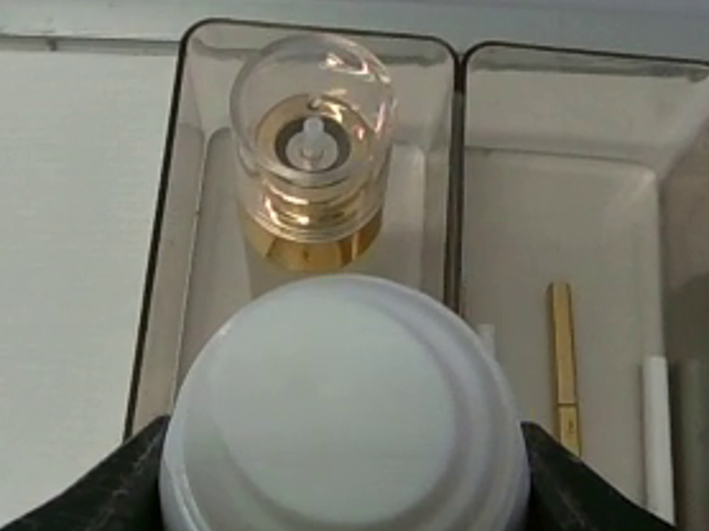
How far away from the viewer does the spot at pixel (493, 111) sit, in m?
0.335 m.
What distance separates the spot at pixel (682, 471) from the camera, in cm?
30.5 cm.
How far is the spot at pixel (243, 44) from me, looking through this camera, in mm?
299 mm.
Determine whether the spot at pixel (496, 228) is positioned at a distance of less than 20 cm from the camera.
No.
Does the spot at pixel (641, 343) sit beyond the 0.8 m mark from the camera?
No.
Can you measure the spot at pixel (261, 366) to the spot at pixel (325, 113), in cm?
14.2 cm.
